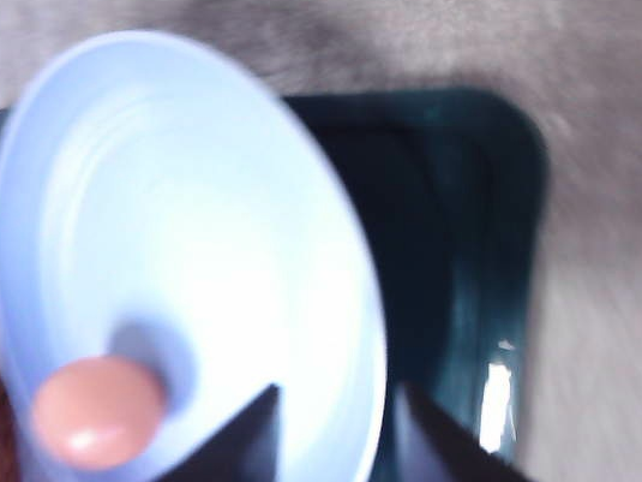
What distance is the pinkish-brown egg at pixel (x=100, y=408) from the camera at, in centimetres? Estimated at 21.1 centimetres.
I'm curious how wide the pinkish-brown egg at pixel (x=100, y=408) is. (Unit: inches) 2.1 inches wide.
